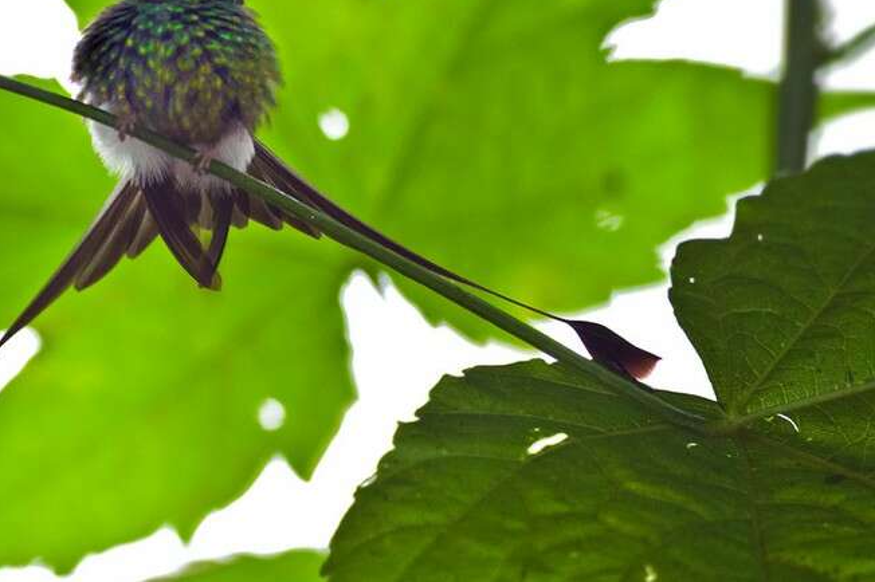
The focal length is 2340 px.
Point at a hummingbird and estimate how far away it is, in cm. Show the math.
Pixel: (207, 110)
Edge pixels: (94, 19), (636, 378)
Apparent size = sqrt((636 - 94)**2 + (378 - 19)**2) = 650 px
Real size ~ 11.9 cm
Distance = focal length * real size / apparent size = 2340 * 11.9 / 650 = 42.8 cm
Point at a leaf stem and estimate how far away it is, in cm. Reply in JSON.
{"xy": [258, 189], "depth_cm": 33.1}
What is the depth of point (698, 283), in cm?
35.7
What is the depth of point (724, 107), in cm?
43.5
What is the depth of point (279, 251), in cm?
43.9
